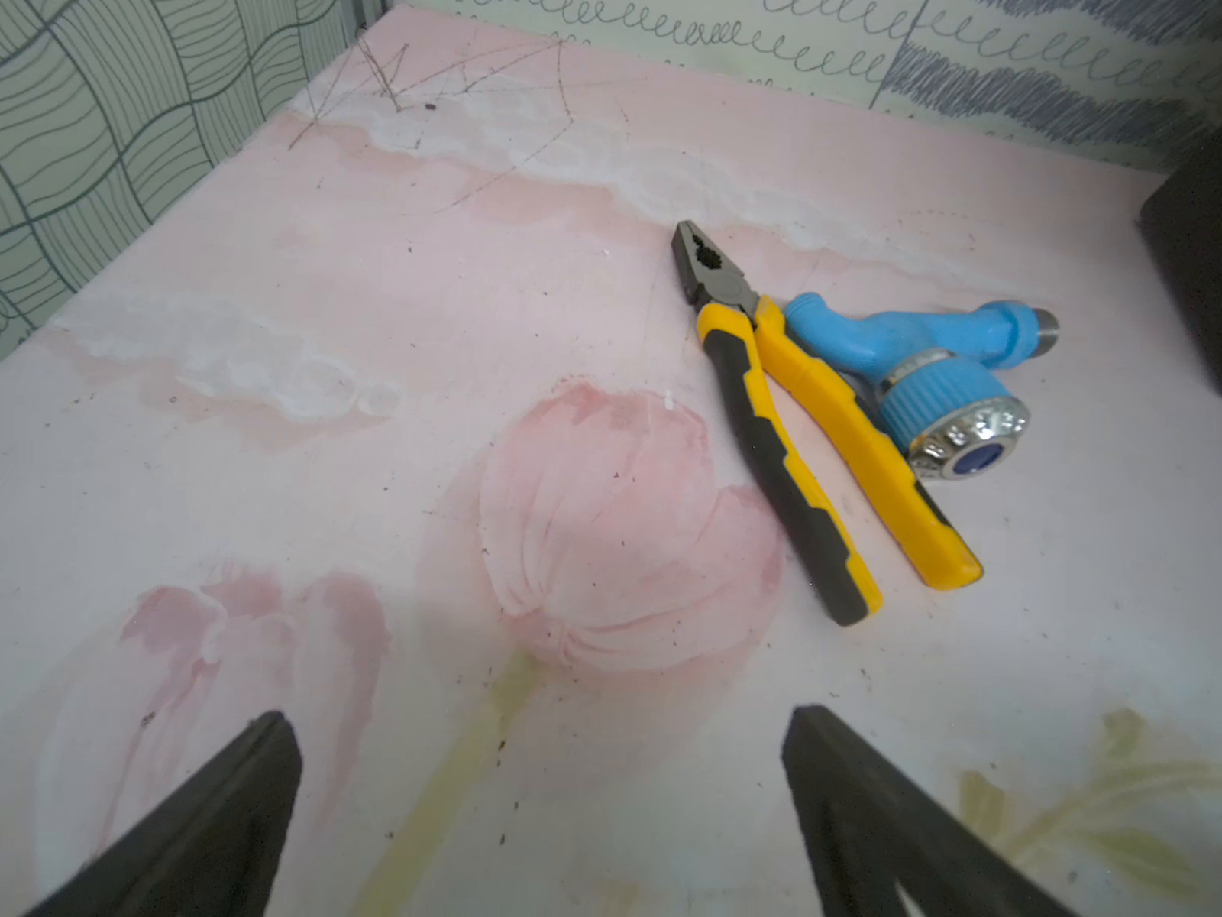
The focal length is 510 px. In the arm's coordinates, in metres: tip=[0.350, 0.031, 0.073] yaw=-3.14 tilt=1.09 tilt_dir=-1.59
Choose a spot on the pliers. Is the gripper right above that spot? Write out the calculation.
Pliers: pixel (868, 456)
Spot straight below the gripper: (536, 773)
Gap right in the image ≈ 0.119 m
Gap up in the image ≈ 0.091 m
Image right, in the arm's axes = (cos(yaw), sin(yaw)) = (cos(-3.14), sin(-3.14)) = (-1.000, -0.002)
Image up, in the arm's axes = (-sin(yaw), cos(yaw)) = (0.002, -1.000)
Move = gap right × image right + gap up × image up = 0.119 × (-1.000, -0.002) + 0.091 × (0.002, -1.000) = (-0.119, -0.091) m
Target = tip + move = (0.350, 0.031) + (-0.119, -0.091) = (0.231, -0.060) m
Distance to move = √((-0.119)² + (-0.091)²) = 0.150 m
Lined up (within 0.02 m)? 0.150 ≥ 0.02, so no
